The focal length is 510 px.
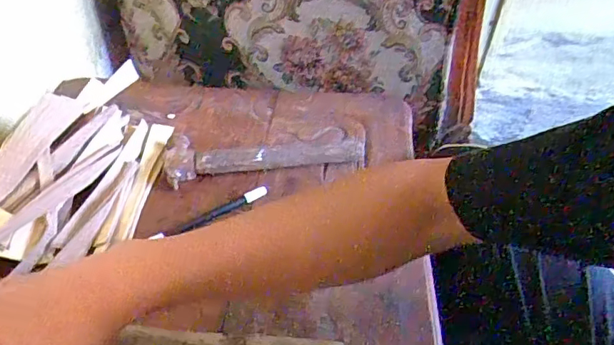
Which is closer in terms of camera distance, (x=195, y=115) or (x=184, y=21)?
(x=195, y=115)

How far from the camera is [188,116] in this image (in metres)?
0.62

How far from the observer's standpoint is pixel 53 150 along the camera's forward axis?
50.5cm

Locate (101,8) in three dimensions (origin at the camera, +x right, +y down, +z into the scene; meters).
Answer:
(-0.300, -0.239, 0.749)

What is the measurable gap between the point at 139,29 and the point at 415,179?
52.6 cm

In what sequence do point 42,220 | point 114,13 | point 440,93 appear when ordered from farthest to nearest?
point 114,13
point 440,93
point 42,220

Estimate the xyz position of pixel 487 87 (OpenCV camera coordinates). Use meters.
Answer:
(0.533, -0.251, 1.510)

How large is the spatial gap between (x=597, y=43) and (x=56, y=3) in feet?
4.55

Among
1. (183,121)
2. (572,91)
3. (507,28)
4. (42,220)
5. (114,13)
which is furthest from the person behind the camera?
(572,91)

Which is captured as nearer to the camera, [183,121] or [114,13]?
[183,121]

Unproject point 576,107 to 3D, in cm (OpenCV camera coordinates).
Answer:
(82.6, -19.8, 157.1)

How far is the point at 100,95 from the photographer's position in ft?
1.95

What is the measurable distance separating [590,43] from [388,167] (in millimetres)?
1349

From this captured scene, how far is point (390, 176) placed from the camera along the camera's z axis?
38.1 cm

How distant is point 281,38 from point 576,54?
1146 mm

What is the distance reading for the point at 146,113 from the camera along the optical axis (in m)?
0.63

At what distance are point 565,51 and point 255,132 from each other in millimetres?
1211

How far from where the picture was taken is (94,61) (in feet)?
2.67

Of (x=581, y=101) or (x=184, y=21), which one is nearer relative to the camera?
(x=184, y=21)

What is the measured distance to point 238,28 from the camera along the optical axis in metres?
0.68

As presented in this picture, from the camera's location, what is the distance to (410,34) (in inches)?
24.92

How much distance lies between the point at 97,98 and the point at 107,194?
5.66 inches

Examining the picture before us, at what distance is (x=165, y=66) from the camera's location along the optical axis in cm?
76.0
